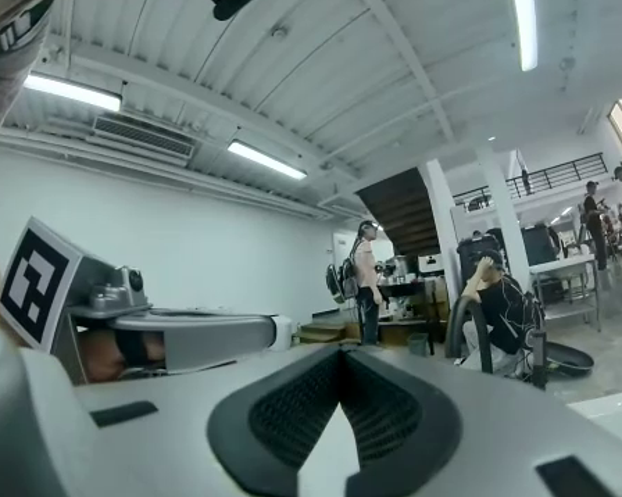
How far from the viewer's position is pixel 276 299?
3.81 meters

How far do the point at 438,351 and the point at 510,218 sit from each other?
6.071 ft

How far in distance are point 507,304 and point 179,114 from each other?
3614 mm

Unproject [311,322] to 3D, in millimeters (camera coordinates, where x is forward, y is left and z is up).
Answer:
(4199, 6, -1540)

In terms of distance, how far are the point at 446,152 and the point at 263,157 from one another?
8.496ft

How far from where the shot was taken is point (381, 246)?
5.21m

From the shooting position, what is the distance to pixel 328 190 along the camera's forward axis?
13.456 ft

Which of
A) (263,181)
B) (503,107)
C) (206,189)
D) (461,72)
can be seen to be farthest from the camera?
(263,181)

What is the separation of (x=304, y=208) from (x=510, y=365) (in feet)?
12.60

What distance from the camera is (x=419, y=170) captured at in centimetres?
318.1

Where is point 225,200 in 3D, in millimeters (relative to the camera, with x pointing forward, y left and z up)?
(3424, 1472, 801)

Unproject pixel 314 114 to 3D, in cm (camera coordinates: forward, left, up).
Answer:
(219.5, -0.4, 159.0)

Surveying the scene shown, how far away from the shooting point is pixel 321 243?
4834mm

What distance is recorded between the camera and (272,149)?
2787 millimetres

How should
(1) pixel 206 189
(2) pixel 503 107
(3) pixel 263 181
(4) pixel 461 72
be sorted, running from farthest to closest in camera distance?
(3) pixel 263 181 > (1) pixel 206 189 > (2) pixel 503 107 > (4) pixel 461 72

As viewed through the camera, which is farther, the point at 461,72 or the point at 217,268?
the point at 217,268

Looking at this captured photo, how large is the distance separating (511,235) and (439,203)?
1.30 metres

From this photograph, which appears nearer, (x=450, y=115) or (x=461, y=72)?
(x=461, y=72)

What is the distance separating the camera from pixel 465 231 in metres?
3.61

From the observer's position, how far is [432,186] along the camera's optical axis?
2.87 metres

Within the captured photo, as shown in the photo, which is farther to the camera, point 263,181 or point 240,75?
point 263,181

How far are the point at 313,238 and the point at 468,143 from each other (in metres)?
3.50

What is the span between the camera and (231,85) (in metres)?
1.71
